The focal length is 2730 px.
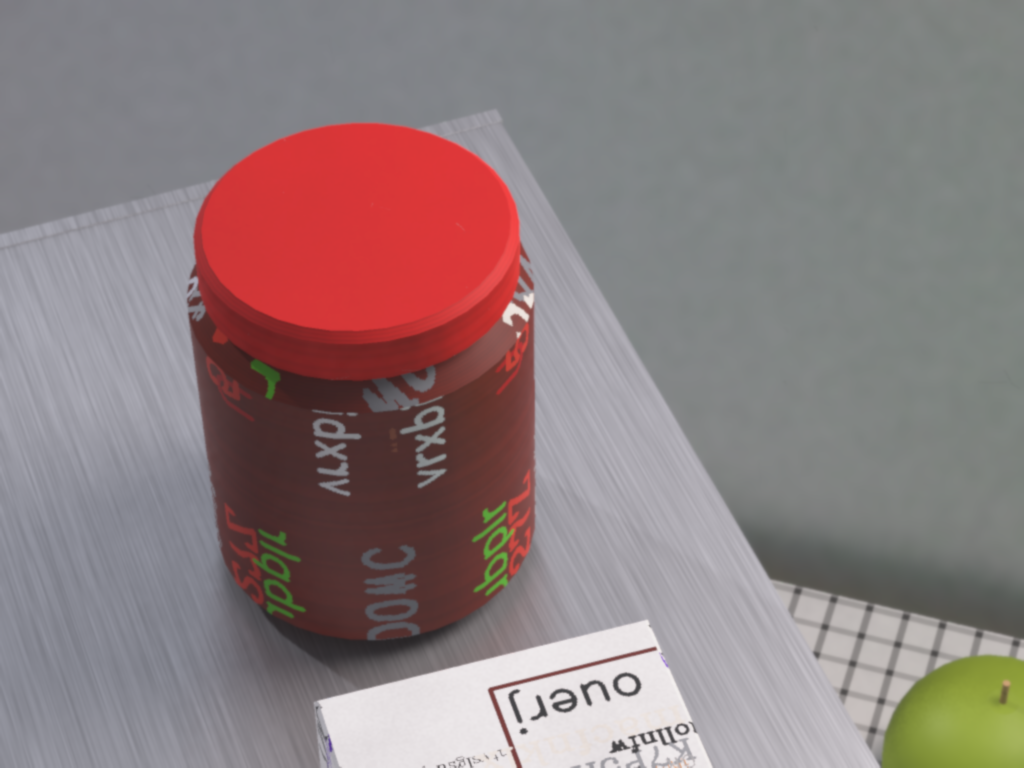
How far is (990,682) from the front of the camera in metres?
0.941

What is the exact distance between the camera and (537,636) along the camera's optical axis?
0.655 metres

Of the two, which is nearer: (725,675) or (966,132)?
(725,675)

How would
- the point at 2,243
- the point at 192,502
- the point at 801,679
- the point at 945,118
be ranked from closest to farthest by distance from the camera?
the point at 801,679 < the point at 192,502 < the point at 2,243 < the point at 945,118

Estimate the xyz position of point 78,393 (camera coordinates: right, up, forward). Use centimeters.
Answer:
(-11.3, -0.2, 71.4)

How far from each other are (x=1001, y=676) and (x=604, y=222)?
0.214 meters

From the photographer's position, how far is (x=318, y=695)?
643mm

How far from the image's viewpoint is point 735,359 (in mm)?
1018

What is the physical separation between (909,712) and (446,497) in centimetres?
37.3

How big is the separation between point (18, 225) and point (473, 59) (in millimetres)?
235

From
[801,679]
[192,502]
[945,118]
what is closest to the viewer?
[801,679]

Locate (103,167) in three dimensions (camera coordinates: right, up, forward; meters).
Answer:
(-0.158, 0.084, 1.054)

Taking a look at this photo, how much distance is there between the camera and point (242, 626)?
0.658 m

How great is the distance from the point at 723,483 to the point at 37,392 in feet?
1.347

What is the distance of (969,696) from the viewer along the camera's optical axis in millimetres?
937

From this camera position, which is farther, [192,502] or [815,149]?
[815,149]

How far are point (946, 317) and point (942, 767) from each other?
159 millimetres

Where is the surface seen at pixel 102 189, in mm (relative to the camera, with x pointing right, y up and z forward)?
(-159, 76, 1063)

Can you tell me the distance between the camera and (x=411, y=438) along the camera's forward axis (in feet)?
1.970

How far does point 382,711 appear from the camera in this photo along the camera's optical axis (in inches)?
21.67

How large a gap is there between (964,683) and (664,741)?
16.47 inches

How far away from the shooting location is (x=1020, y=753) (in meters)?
0.924

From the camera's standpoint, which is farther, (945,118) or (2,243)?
(945,118)
